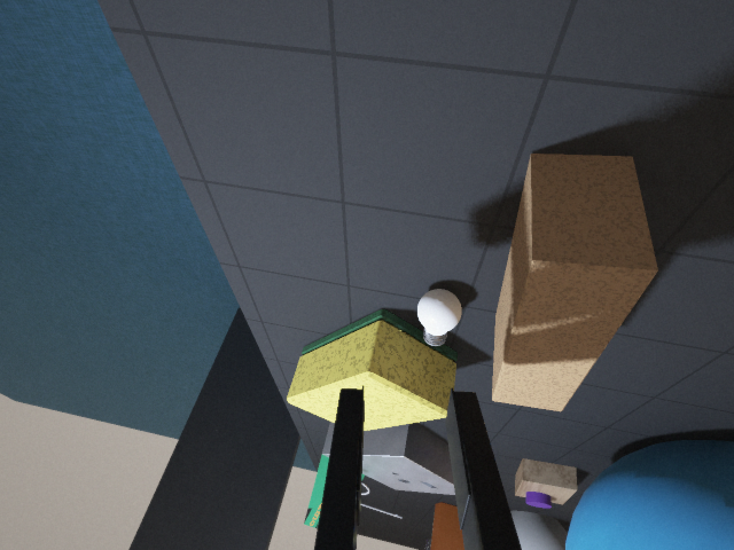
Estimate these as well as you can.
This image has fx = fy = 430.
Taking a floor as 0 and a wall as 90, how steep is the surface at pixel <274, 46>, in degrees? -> 0
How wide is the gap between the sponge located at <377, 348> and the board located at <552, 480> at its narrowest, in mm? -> 177
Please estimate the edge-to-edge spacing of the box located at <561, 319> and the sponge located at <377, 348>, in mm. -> 42
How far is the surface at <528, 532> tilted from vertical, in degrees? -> 32
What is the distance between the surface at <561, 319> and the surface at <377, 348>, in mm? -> 104
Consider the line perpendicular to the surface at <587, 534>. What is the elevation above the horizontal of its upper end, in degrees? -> 12
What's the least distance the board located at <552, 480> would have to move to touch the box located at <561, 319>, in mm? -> 234
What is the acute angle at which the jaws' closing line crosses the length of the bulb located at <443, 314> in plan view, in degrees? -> 88
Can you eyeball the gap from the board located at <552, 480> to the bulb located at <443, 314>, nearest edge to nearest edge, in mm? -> 233
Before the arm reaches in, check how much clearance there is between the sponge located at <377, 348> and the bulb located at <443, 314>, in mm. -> 11
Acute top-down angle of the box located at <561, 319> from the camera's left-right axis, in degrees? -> 83
